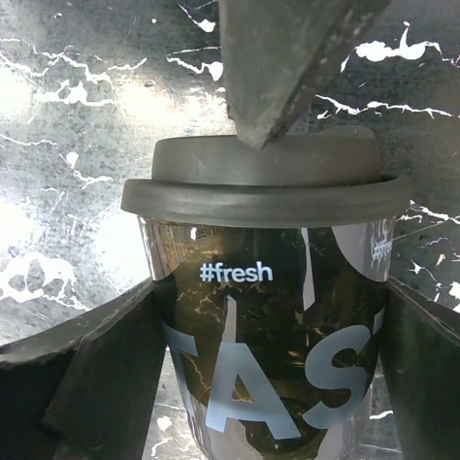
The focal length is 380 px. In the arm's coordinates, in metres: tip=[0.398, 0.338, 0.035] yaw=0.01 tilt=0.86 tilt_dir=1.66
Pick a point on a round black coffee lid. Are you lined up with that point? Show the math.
Round black coffee lid: pixel (307, 180)
Where the gripper would land if lowered straight down: (271, 280)
Offset right in the image ≈ 0.015 m
Offset up in the image ≈ 0.031 m
Image right, in the arm's axes = (cos(yaw), sin(yaw)) = (cos(0.01), sin(0.01)) = (1.000, 0.010)
Image up, in the arm's axes = (-sin(yaw), cos(yaw)) = (-0.010, 1.000)
Move = offset right × image right + offset up × image up = 0.015 × (1.000, 0.010) + 0.031 × (-0.010, 1.000) = (0.015, 0.031) m
New position = tip + move = (0.398, 0.338) + (0.015, 0.031) = (0.413, 0.369) m
Distance to move = √(0.015² + 0.031²) = 0.034 m
Lined up (within 0.02 m)? 0.034 ≥ 0.02, so no
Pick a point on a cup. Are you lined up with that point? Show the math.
Cup: pixel (268, 242)
Where the gripper would land if lowered straight down: (271, 280)
Offset right in the image ≈ 0.006 m
Offset up in the image ≈ 0.017 m
Image right, in the arm's axes = (cos(yaw), sin(yaw)) = (cos(0.01), sin(0.01)) = (1.000, 0.010)
Image up, in the arm's axes = (-sin(yaw), cos(yaw)) = (-0.010, 1.000)
Move = offset right × image right + offset up × image up = 0.006 × (1.000, 0.010) + 0.017 × (-0.010, 1.000) = (0.006, 0.017) m
New position = tip + move = (0.398, 0.338) + (0.006, 0.017) = (0.404, 0.355) m
Distance to move = √(0.006² + 0.017²) = 0.018 m
Lined up (within 0.02 m)? 0.018 < 0.02, so yes
